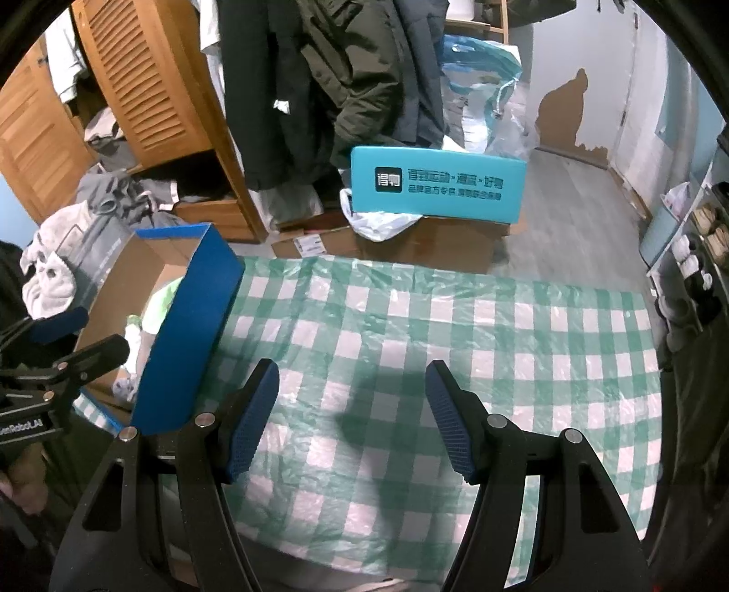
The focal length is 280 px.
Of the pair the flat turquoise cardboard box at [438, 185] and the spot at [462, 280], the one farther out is the flat turquoise cardboard box at [438, 185].
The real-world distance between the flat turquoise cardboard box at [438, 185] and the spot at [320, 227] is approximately 46 cm.
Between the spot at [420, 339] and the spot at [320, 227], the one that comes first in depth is the spot at [420, 339].
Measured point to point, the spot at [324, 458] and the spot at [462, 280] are 29 cm apart.
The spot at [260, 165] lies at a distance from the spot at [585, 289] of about 69 cm.
